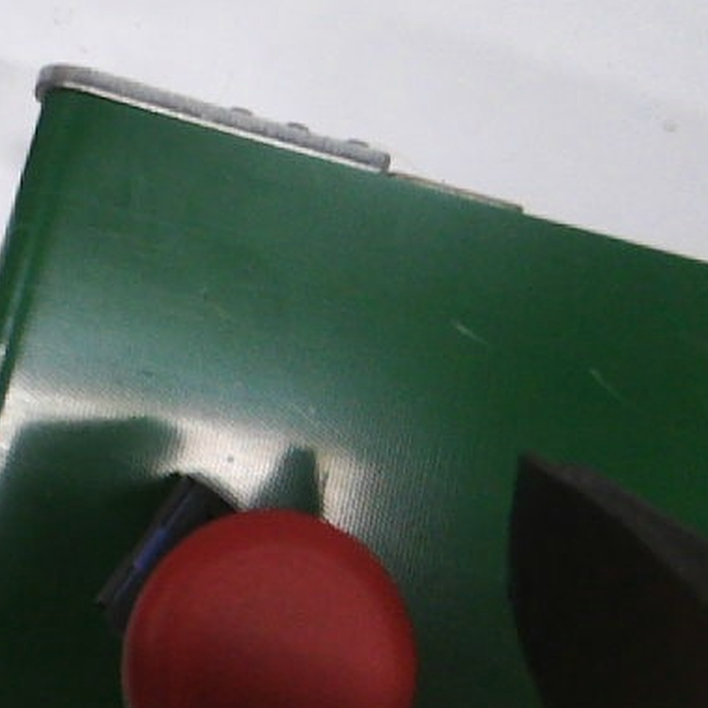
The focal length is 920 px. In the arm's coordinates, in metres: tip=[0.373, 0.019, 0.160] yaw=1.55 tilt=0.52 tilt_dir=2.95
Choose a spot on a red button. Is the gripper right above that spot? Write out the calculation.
Red button: pixel (269, 652)
Going straight down, the gripper lands at: (211, 577)
Error right in the image ~ 0.008 m
Error up in the image ~ -0.010 m
Image right, in the arm's axes = (cos(yaw), sin(yaw)) = (cos(1.55), sin(1.55)) = (0.021, 1.000)
Image up, in the arm's axes = (-sin(yaw), cos(yaw)) = (-1.000, 0.021)
Move = error right * image right + error up * image up = 0.008 * (0.021, 1.000) + (-0.010) * (-1.000, 0.021) = (0.010, 0.008) m
Goal = tip + move = (0.373, 0.019) + (0.010, 0.008) = (0.383, 0.027) m
Distance to move = sqrt(0.010**2 + 0.008**2) = 0.013 m
Lined up (within 0.02 m)? 0.013 < 0.02, so yes
